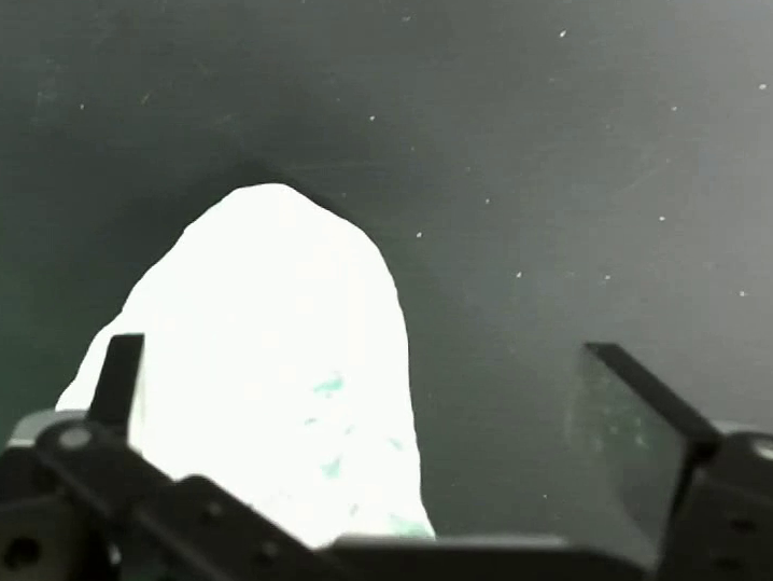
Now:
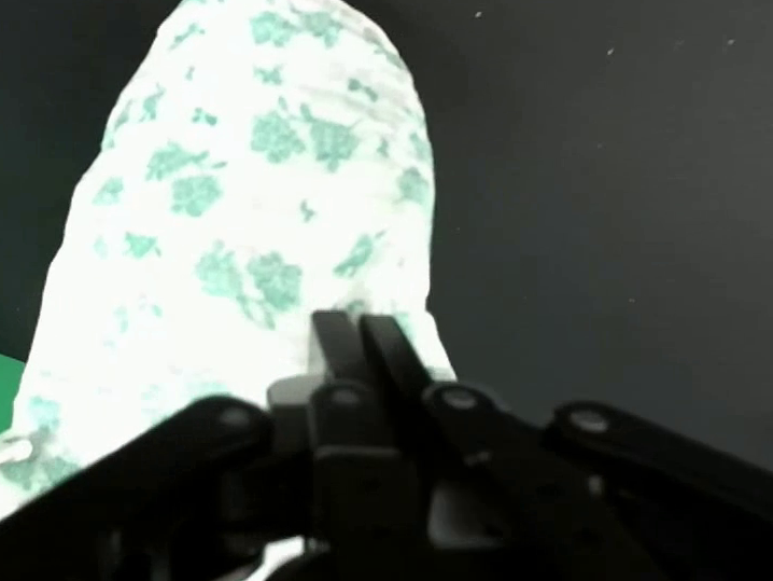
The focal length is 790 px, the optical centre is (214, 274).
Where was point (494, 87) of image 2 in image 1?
[434, 294]
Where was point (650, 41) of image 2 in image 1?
[553, 271]
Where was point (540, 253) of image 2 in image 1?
[471, 444]
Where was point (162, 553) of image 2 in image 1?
on the gripper
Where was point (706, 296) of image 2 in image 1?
[612, 498]
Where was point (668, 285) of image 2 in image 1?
[579, 484]
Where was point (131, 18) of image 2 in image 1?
[149, 208]
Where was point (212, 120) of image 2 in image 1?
[220, 277]
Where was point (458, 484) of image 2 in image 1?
on the gripper
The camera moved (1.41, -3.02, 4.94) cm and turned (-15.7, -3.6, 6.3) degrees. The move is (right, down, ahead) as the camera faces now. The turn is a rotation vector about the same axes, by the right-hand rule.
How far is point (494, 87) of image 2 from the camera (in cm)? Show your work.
In image 1: (434, 294)
Lens distortion: small
Corrected for the turn = (434, 294) rotated by (15.7, 3.6, -6.3) degrees = (486, 43)
Parallax in y = 43 − 87 = -44 px
Pixels from centre = 43 − 274 = -231 px
Depth = (focal length × move down − pixels from centre × move ahead) ÷ parallax = (790 × (-3.02) − (-231) × 4.94) ÷ (-44) = (-2385.8 − (-1141.14)) ÷ (-44) = -1244.66 ÷ (-44) = 28.3 cm
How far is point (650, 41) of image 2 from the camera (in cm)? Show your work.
In image 1: (553, 271)
Lens distortion: small
Corrected for the turn = (553, 271) rotated by (15.7, 3.6, -6.3) degrees = (616, 1)
Parallax in y = 1 − 41 = -40 px
Pixels from centre = 1 − 274 = -273 px
Depth = (focal length × move down − pixels from centre × move ahead) ÷ parallax = (790 × (-3.02) − (-273) × 4.94) ÷ (-40) = (-2385.8 − (-1348.62)) ÷ (-40) = -1037.18 ÷ (-40) = 25.9 cm
